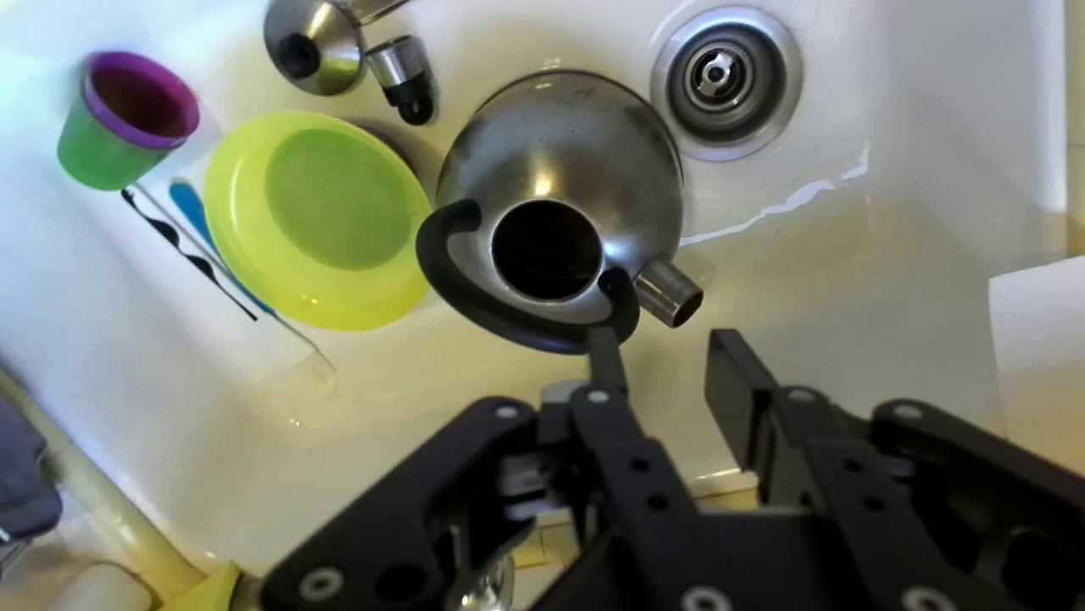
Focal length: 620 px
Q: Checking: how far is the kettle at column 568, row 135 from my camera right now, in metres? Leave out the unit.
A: 0.397
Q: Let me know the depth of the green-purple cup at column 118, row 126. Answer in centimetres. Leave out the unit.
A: 45.3
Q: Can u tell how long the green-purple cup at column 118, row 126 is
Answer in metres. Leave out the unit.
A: 0.110
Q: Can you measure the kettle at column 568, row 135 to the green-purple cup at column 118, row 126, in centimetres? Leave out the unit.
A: 33.1
